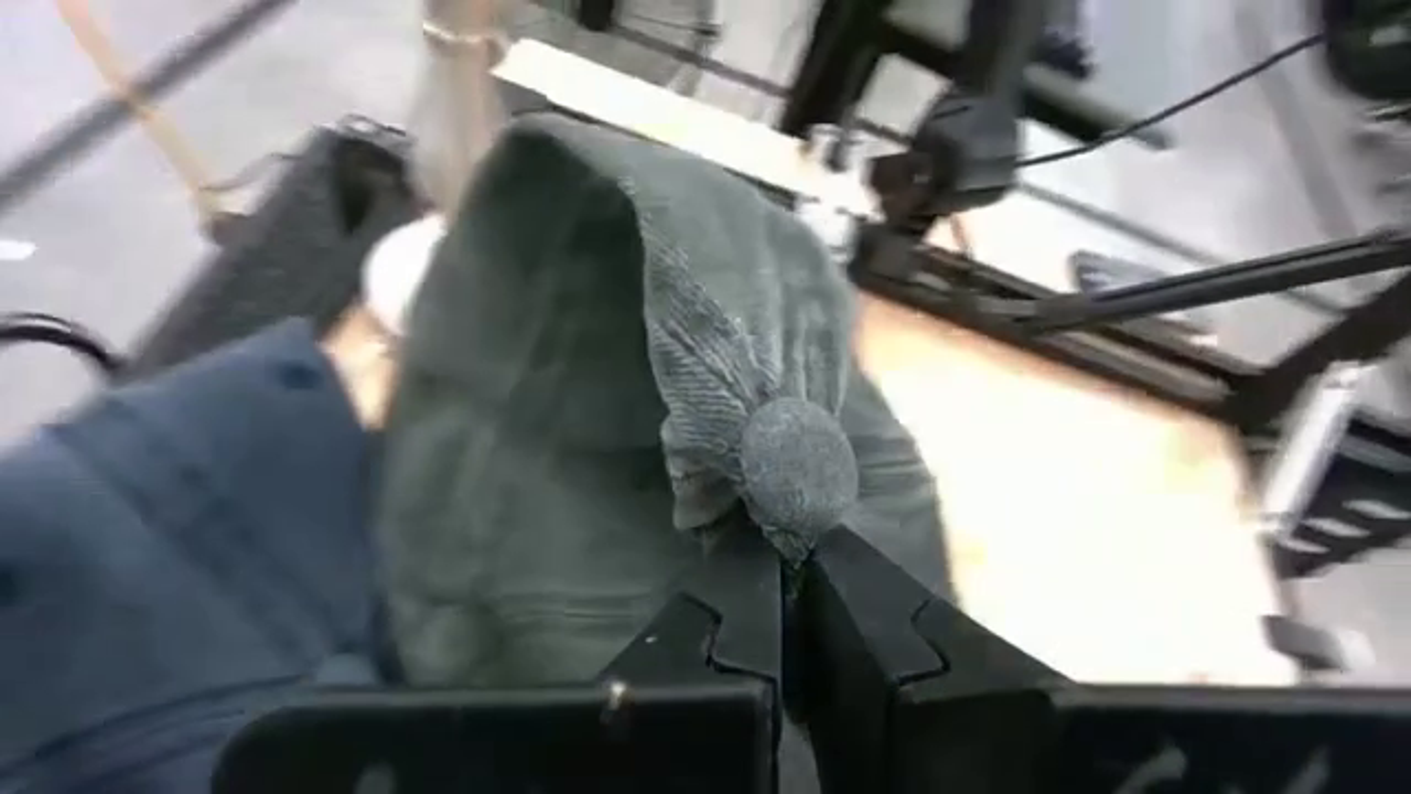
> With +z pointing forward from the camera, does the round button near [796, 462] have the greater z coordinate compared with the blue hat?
No.
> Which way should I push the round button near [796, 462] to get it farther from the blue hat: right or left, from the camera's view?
Right.
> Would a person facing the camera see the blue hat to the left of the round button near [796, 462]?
No.
